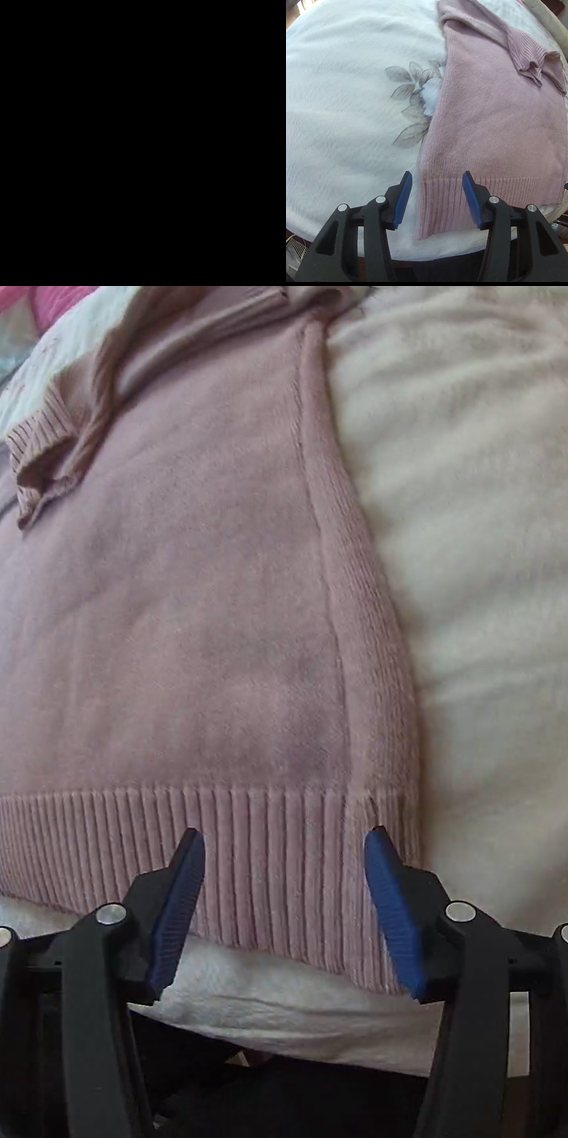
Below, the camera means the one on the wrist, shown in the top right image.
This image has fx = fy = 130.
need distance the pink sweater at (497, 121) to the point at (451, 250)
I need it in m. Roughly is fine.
approximately 0.21 m

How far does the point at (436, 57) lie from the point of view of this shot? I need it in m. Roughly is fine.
approximately 0.17 m

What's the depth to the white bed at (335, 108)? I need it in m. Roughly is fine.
approximately 0.12 m

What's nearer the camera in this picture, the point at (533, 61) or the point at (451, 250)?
the point at (451, 250)

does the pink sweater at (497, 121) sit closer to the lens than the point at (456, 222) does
no

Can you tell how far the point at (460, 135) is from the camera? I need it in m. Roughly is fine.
approximately 0.16 m

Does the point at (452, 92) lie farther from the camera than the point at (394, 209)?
yes

